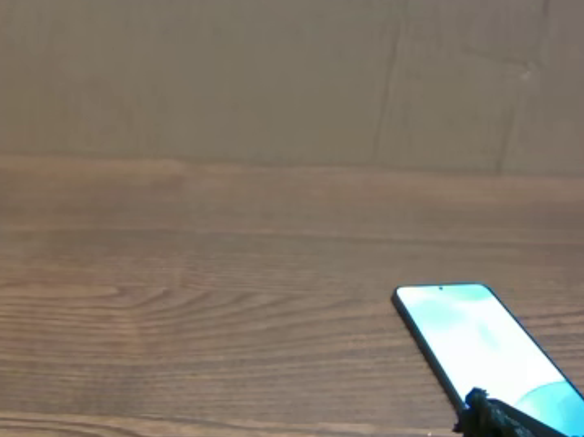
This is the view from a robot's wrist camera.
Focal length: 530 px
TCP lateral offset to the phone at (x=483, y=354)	17.2 cm right
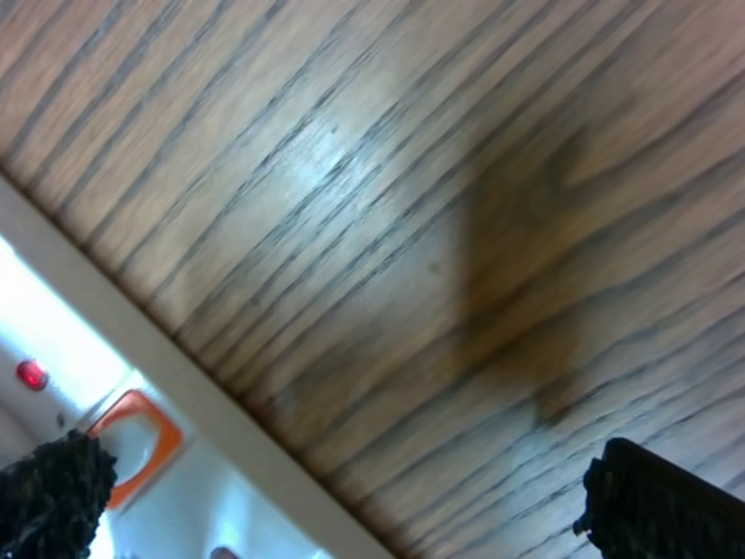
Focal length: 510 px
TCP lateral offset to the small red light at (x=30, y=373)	6.4 cm left
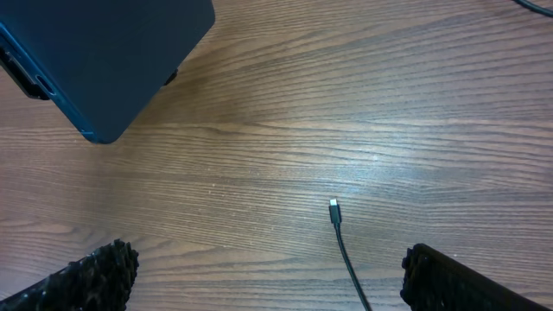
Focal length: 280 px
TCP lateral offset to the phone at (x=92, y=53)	8.2 cm left
